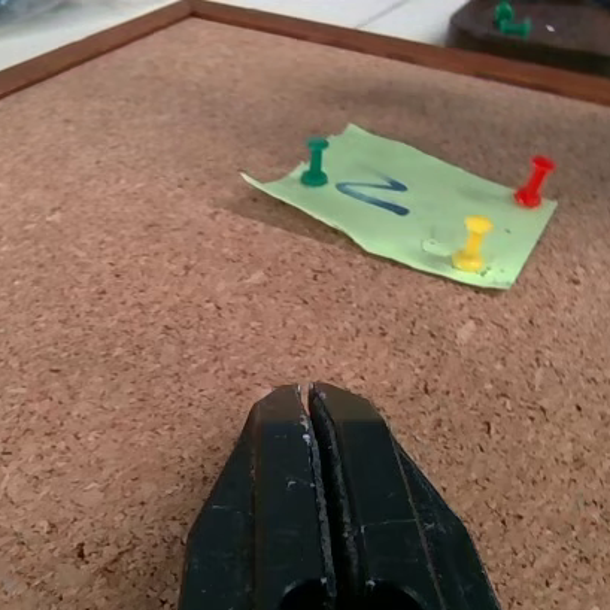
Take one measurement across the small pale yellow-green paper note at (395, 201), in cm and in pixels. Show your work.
Real size ≈ 7.2 cm
Edge pixels: (298, 164), (531, 253)
Apparent size = √((531 - 298)² + (253 - 164)²) = 249 px
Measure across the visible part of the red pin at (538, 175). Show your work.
Real size ≈ 1.4 cm
Edge pixels: (523, 206), (547, 158)
Apparent size = √((547 - 523)² + (206 - 158)²) = 54 px
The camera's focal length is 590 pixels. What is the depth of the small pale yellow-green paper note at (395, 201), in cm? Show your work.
Distance from the camera = focal length × real size / apparent size = 590 × 7.2 / 249 = 17.1 cm
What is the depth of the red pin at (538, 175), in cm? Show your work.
Distance from the camera = focal length × real size / apparent size = 590 × 1.4 / 54 = 15.3 cm
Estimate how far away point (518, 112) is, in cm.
20.9
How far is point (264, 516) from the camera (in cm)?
6.5
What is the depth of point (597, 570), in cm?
9.2
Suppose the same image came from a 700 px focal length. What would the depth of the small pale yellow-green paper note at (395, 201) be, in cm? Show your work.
Distance from the camera = focal length × real size / apparent size = 700 × 7.2 / 249 = 20.2 cm
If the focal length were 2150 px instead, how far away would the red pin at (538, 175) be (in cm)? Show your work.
Distance from the camera = focal length × real size / apparent size = 2150 × 1.4 / 54 = 55.7 cm
